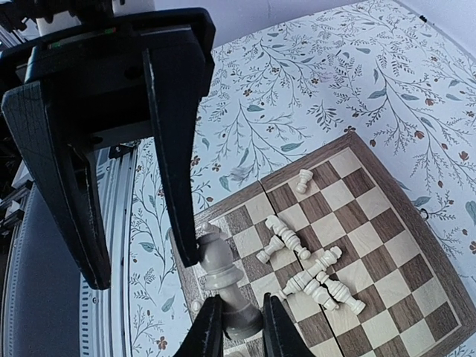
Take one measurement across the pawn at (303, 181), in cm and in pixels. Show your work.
Real size ≈ 2.8 cm
Edge pixels: (300, 192), (307, 170)
Size in the image = √((307 − 300)² + (192 − 170)²) = 23 px
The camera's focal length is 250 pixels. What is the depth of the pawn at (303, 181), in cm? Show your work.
Depth = focal length × real size / size in the image = 250 × 2.8 / 23 = 30.4 cm
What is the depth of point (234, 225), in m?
0.304
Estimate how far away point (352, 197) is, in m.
0.267
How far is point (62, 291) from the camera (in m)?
0.383
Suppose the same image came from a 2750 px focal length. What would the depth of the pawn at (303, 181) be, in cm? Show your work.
Depth = focal length × real size / size in the image = 2750 × 2.8 / 23 = 334.8 cm
